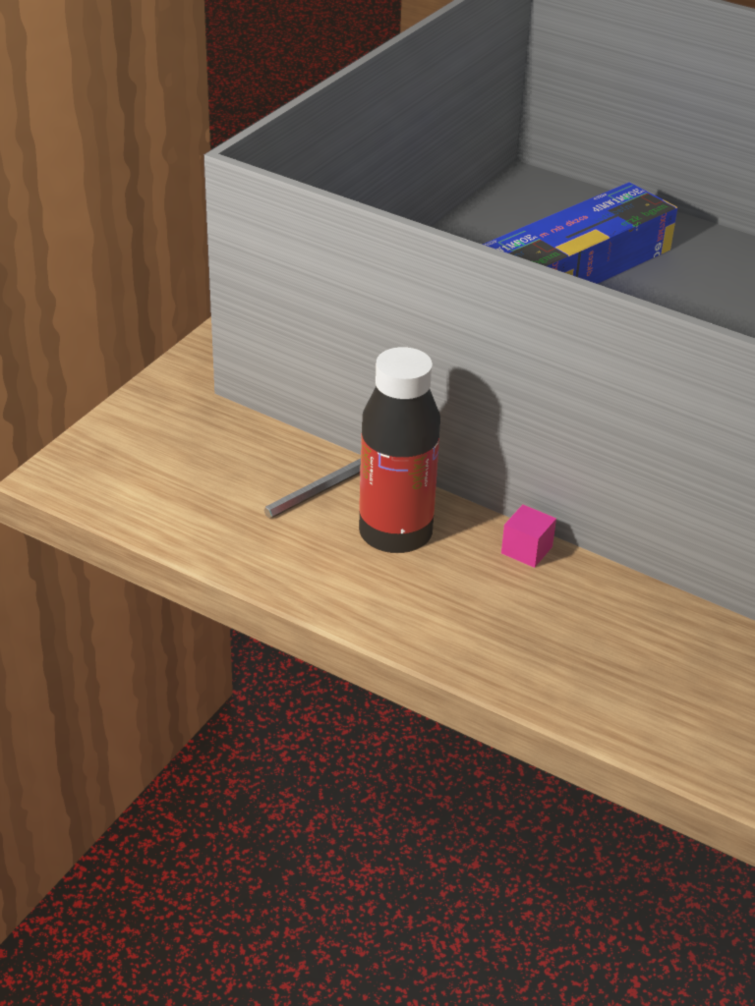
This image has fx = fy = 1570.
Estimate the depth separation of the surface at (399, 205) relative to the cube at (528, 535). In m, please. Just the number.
0.24
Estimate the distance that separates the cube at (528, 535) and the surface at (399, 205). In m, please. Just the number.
0.34
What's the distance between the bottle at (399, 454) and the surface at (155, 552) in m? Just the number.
0.15
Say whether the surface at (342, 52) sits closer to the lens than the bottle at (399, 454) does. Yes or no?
no
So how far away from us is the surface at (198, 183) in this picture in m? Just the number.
1.58
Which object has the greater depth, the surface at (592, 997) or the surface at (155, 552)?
surface at (592, 997)
